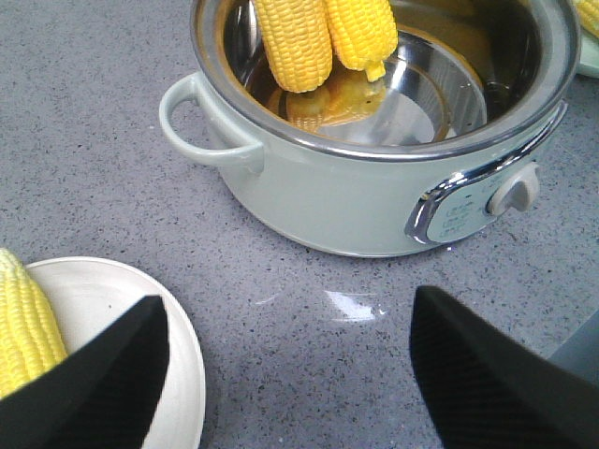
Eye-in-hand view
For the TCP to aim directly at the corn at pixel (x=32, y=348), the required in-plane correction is 149 mm to the left and 107 mm down.
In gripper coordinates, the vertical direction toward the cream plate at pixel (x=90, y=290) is down.
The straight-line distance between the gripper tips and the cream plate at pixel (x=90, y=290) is 255 mm.
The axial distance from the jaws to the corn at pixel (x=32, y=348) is 126 mm.
